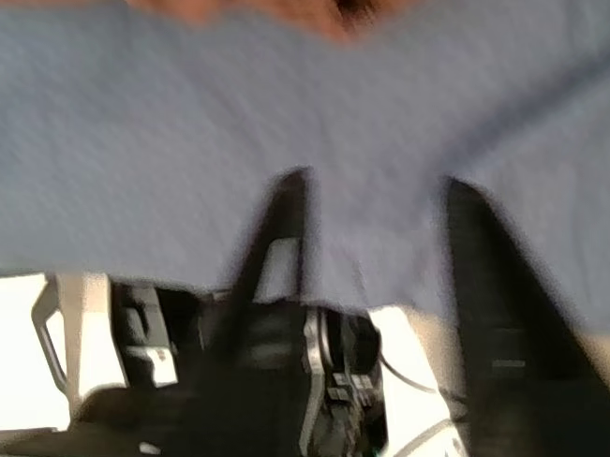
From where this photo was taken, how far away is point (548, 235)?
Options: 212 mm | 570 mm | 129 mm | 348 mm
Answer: 212 mm
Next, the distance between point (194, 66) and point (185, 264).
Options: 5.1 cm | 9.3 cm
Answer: 9.3 cm
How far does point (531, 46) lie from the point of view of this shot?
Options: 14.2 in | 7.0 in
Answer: 7.0 in
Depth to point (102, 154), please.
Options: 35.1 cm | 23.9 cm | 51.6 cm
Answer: 23.9 cm
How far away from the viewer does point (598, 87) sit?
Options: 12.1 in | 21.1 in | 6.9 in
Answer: 6.9 in
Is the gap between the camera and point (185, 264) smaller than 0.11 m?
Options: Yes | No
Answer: No
